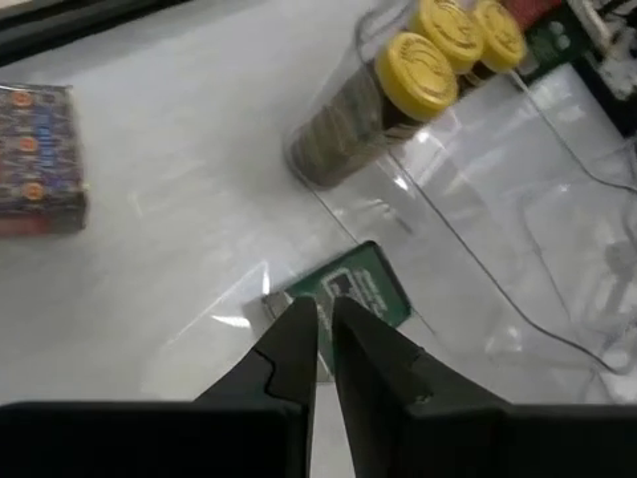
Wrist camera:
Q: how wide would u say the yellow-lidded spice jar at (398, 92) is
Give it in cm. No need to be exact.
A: 5 centimetres
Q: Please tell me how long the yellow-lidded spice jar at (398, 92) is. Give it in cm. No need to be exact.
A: 11 centimetres
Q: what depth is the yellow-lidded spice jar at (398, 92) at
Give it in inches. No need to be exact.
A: 9 inches
